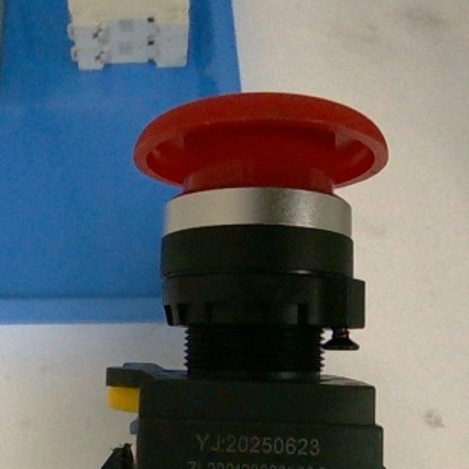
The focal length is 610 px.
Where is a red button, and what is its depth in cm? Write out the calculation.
Pixel: (260, 151)
Opposite edges: (137, 141), (386, 144)
Span in the image = sqrt((386 - 137)**2 + (144 - 141)**2) = 249 px
Real span ~ 3.2 cm
Depth = focal length * real span / span in the image = 610 * 3.2 / 249 = 7.8 cm
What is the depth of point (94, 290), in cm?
33.5
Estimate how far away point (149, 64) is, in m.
0.41
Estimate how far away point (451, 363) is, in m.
0.33
